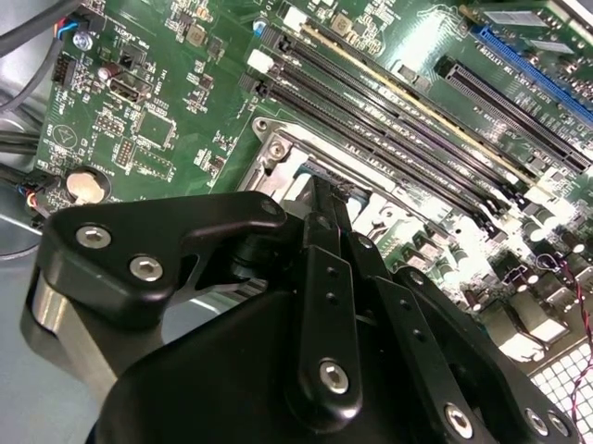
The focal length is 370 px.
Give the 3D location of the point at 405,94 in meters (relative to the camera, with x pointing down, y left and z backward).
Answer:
(-0.058, -0.051, -0.169)

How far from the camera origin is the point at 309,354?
65mm

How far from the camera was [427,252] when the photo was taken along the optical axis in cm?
21.0

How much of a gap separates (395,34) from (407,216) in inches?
3.68

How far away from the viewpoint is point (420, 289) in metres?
0.112

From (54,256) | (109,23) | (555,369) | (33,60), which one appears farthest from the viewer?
(555,369)

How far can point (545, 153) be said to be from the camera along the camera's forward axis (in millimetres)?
176

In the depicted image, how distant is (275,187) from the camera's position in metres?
0.191

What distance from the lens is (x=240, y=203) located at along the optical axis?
0.105m

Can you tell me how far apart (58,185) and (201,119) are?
93 mm

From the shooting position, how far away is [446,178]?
7.46 inches

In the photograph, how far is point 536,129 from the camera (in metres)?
0.168

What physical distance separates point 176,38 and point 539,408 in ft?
0.599

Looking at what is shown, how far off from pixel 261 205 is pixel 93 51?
0.123 m

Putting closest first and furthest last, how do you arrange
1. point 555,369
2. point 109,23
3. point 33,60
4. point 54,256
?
point 54,256, point 109,23, point 33,60, point 555,369

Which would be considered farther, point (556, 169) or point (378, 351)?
point (556, 169)

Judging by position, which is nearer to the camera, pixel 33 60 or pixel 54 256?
pixel 54 256

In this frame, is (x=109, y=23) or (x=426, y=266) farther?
(x=426, y=266)

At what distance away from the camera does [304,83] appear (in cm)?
16.7

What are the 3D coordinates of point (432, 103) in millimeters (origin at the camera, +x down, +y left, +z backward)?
(-55, -64, -172)

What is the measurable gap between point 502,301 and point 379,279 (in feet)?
0.589

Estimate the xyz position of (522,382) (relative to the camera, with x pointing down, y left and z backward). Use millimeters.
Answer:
(39, -54, -87)

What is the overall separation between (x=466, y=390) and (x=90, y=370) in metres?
0.086
